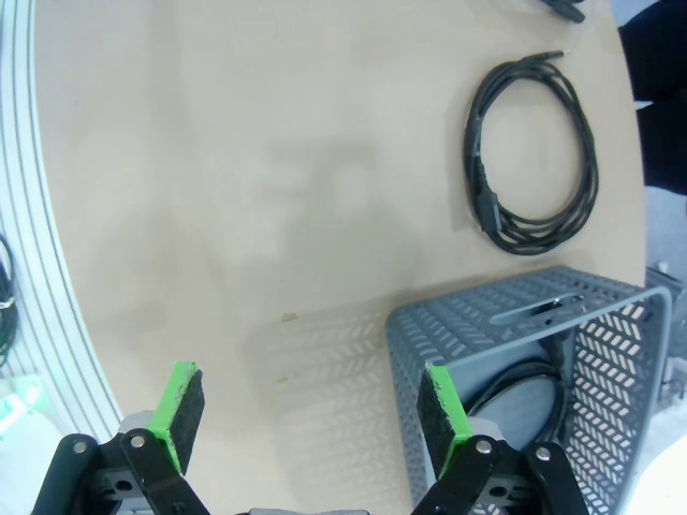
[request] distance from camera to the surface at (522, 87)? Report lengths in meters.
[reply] It's roughly 0.278 m from the lens.
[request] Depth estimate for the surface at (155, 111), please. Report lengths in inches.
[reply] About 9.9 in from the camera.
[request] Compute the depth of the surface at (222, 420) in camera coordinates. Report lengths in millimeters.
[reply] It's about 322 mm away.
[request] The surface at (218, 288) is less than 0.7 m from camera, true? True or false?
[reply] True.
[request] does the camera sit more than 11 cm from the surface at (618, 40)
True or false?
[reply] True.
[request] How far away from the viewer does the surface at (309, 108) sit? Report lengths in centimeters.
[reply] Estimated at 27.5 cm.
